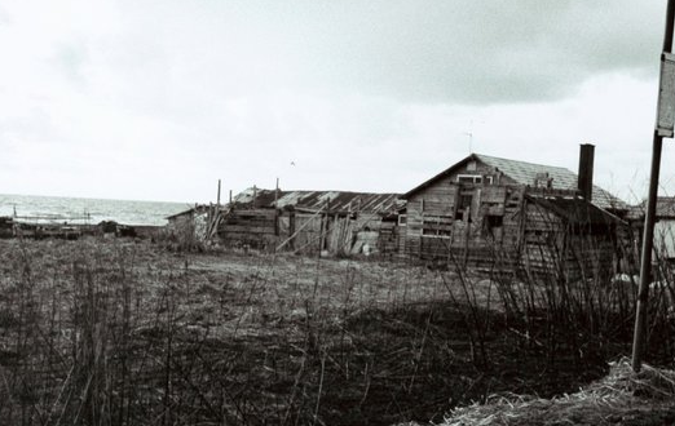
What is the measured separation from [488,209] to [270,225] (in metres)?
10.9

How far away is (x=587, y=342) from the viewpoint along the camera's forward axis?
6.36 metres

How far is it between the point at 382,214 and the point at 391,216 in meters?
0.42

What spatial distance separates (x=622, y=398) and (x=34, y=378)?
13.3 ft

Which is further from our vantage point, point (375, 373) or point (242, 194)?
point (242, 194)

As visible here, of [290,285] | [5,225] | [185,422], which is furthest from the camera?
[5,225]

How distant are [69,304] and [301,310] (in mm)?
3071

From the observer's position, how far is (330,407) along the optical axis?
4952 mm

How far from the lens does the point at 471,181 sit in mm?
27682

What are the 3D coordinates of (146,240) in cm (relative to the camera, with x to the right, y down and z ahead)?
(-707, 102, 2643)

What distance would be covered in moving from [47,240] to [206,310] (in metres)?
15.5

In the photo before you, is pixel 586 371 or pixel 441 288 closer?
pixel 586 371

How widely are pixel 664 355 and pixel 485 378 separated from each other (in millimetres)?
1790

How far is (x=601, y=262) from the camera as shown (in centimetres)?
696

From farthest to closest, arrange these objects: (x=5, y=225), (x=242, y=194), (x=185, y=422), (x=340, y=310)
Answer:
(x=242, y=194)
(x=5, y=225)
(x=340, y=310)
(x=185, y=422)

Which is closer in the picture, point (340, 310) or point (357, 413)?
point (357, 413)

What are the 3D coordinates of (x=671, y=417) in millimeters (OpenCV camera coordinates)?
(2173, 1332, 4452)

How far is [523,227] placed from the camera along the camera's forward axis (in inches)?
292

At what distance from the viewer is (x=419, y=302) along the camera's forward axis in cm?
936

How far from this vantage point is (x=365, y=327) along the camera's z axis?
8078 mm

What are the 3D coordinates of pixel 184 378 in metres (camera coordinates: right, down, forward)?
(-0.94, 1.03, 4.43)

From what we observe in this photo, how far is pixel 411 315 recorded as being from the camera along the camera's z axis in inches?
348

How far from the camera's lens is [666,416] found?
446 cm
